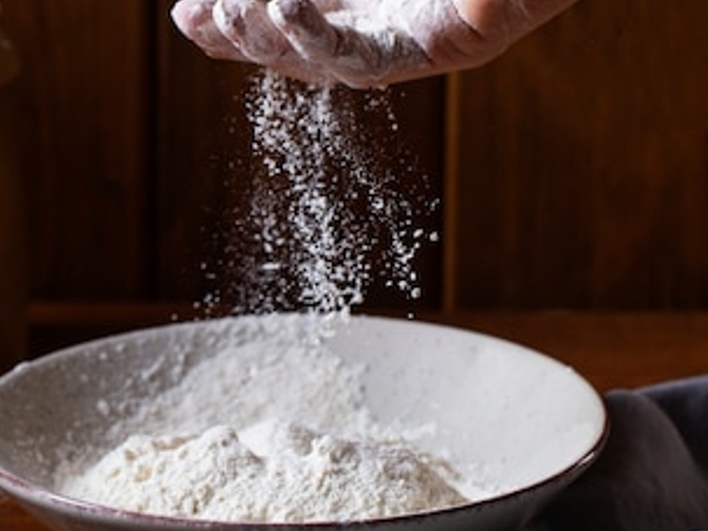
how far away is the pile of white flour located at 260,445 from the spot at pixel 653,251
Around 0.40 m.

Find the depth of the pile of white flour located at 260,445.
Around 1.20 m.

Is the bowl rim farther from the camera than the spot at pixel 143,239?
No.

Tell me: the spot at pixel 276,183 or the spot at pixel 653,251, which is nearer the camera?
The spot at pixel 276,183.

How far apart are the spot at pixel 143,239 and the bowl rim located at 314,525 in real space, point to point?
Around 0.46 m.

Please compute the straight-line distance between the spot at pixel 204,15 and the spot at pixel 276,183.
Around 0.14 m.

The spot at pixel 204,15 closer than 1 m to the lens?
No.

